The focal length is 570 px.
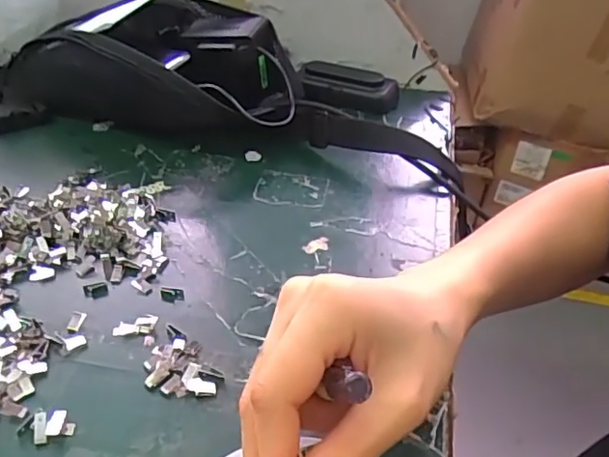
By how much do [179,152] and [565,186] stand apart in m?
0.31

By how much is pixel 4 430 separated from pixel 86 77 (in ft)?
1.06

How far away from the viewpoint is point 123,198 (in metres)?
0.42

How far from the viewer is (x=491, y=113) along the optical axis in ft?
4.50

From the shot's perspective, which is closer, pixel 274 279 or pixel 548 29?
pixel 274 279

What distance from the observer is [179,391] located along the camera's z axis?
29.5cm

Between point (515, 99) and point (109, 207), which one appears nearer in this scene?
point (109, 207)

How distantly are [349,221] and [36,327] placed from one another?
217 millimetres

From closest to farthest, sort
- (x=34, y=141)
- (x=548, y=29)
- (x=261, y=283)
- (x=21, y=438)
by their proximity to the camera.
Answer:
(x=21, y=438)
(x=261, y=283)
(x=34, y=141)
(x=548, y=29)

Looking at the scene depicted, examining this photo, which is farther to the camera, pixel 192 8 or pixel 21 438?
pixel 192 8

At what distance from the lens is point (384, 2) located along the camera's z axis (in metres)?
0.56

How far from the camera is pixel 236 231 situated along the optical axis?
406 millimetres

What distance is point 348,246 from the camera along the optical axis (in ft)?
1.30

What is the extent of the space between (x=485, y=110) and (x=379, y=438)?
1293 mm

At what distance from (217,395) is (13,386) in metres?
0.10

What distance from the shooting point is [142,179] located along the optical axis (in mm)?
461

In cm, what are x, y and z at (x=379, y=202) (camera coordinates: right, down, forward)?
(5.9, -2.0, 44.5)

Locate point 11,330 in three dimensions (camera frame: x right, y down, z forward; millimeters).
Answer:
(-163, 57, 320)

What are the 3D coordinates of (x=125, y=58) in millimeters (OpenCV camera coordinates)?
(-142, -135, 457)

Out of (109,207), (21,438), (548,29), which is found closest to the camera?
(21,438)

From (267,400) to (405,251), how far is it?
8.64 inches

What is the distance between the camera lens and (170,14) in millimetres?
540

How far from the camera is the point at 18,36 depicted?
0.55 m
